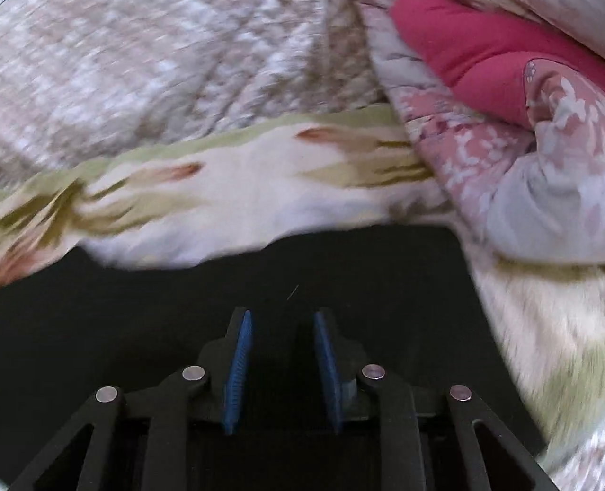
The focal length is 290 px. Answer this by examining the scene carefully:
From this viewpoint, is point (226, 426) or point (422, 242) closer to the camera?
point (226, 426)

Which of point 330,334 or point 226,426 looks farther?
point 330,334

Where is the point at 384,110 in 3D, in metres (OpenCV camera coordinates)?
(0.127, -0.203, 0.398)

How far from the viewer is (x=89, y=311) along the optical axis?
173mm

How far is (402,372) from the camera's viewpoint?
0.389ft

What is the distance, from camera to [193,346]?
14.6 cm

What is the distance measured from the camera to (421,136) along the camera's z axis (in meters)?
0.289

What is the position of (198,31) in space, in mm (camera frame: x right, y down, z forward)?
(-144, -310, 319)

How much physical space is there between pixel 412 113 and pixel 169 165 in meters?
0.313

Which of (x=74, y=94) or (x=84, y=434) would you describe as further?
(x=74, y=94)

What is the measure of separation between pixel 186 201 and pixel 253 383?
0.671ft

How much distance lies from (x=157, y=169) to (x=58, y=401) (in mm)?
293

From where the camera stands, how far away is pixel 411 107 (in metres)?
0.320

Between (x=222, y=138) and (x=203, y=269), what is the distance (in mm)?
267

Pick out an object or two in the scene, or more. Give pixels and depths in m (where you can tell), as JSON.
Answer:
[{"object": "blanket", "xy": [258, 191], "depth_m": 0.275}, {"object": "comforter", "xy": [543, 126]}, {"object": "quilted mound", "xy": [164, 44], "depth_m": 0.328}, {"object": "pants", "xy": [93, 328], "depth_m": 0.163}]

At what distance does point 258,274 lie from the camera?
172mm

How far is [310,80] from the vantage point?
402mm

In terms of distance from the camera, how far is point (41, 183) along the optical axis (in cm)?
35.0
